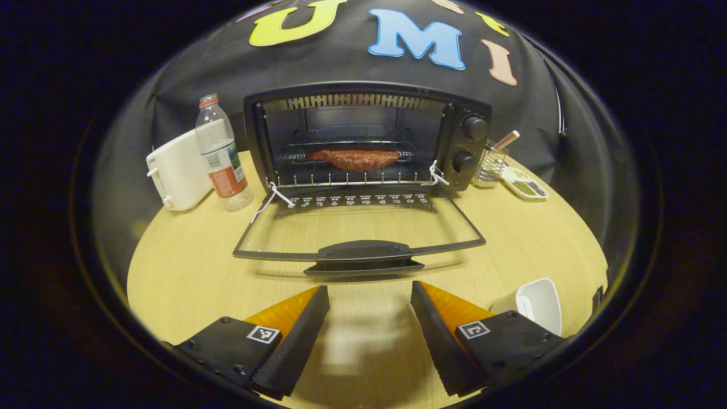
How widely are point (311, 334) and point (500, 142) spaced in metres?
0.42

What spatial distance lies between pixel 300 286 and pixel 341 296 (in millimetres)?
48

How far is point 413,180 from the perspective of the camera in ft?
0.93

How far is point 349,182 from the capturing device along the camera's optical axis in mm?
269

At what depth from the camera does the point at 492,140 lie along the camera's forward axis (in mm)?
555

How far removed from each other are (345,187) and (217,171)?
0.22 m

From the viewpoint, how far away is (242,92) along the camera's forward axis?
0.37 meters

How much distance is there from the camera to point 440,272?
0.19m

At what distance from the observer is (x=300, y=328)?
0.08 metres

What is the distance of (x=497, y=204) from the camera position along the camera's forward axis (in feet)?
0.98

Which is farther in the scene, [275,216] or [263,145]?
[275,216]

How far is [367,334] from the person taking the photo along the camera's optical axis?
13.2 centimetres

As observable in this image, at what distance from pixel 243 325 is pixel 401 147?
0.39 metres

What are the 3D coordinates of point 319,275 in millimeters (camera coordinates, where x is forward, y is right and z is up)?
(163, -44, -75)

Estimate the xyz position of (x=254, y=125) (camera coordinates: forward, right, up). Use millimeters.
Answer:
(195, -153, 130)

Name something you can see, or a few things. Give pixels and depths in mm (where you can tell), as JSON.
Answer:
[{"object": "red label", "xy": [218, 153], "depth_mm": 207}, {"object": "black electric oven", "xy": [364, 139]}, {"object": "wire holder", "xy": [489, 165]}, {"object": "pale wooden table", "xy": [187, 267]}, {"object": "white rectangular tray", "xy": [537, 298]}, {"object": "white toaster", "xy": [177, 170]}]

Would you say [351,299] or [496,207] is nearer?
[351,299]

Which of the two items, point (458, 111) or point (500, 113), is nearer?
point (458, 111)
